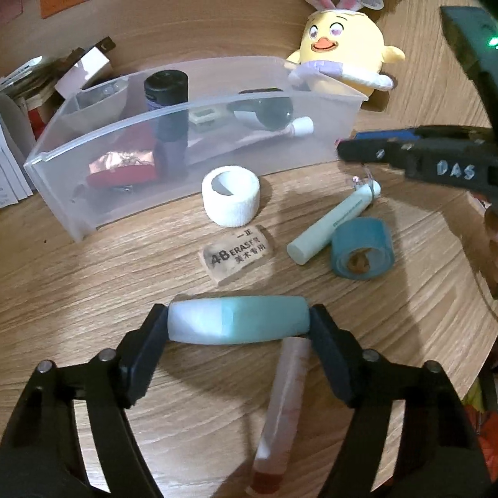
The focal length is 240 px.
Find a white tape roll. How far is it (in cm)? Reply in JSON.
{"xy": [231, 198], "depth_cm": 14.1}
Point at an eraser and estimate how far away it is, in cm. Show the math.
Position in the image: (237, 254)
Opposite edges: (205, 270), (268, 237)
Apparent span = √((268 - 205)² + (270 - 237)²) = 71 px
True span ≈ 4.2 cm
Distance from the camera = focal length · true span / apparent span = 240 · 4.2 / 71 = 14.2 cm
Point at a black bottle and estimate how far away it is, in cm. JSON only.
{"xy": [167, 103], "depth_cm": 10.9}
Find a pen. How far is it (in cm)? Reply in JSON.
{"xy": [331, 222], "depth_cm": 14.2}
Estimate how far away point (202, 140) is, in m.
0.14
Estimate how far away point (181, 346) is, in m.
0.11
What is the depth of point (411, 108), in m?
0.26
